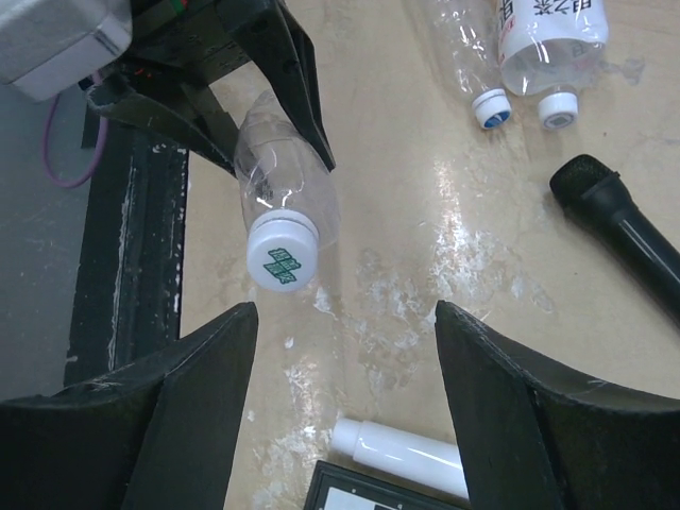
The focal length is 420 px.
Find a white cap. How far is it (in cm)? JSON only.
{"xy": [282, 255], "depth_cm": 16.7}
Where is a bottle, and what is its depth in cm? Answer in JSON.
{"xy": [289, 201], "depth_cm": 18.7}
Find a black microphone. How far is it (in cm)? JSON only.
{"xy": [593, 197], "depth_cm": 32.3}
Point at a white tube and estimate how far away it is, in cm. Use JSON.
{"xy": [414, 457], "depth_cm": 30.5}
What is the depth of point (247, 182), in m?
0.20
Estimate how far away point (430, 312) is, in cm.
36.1
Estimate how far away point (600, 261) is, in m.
0.35
